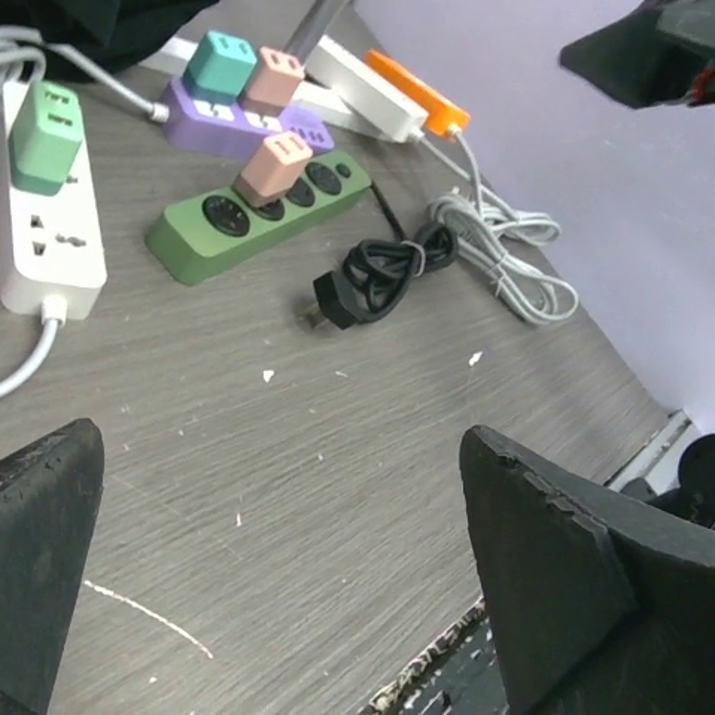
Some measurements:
Query: Which side should I shove the green plug from, left or right, so it slides out of the frame across the closer side edge?
Result: right
Query: If the white power strip is the target, which direction of camera turn would correct the aim, left or right?
Result: left
